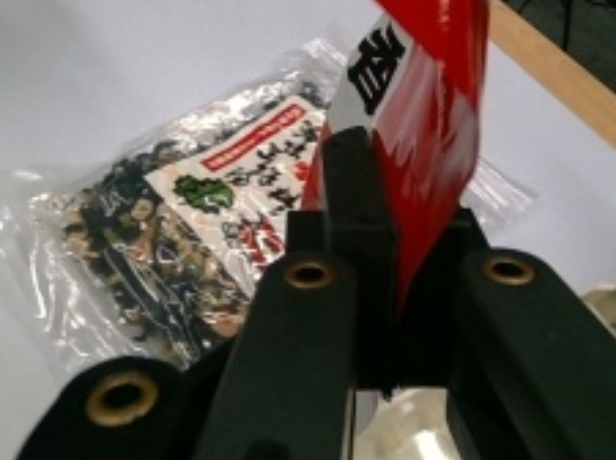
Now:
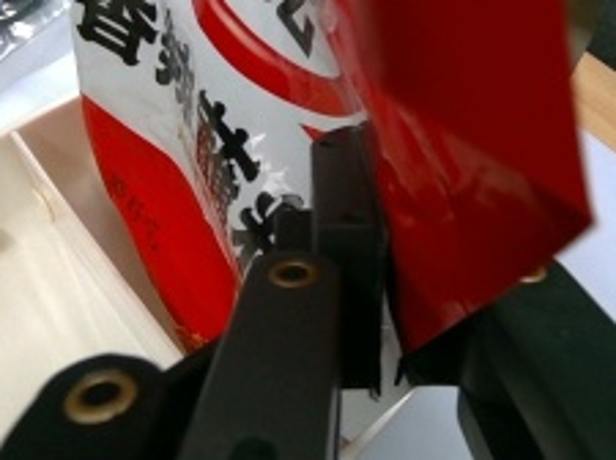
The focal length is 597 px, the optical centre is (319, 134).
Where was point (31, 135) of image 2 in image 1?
hidden
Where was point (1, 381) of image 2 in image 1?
out of view
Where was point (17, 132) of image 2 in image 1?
hidden
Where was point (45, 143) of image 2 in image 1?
hidden
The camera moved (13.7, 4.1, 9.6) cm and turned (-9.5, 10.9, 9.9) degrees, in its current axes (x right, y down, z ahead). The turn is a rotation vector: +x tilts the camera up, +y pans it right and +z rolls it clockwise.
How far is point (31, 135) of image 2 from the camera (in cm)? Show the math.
Match in image 1: hidden, so can't triangulate
Depth ≈ 20.2 cm
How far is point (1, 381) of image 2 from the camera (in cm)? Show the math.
Match in image 1: out of view, so can't triangulate
Depth ≈ 19.8 cm
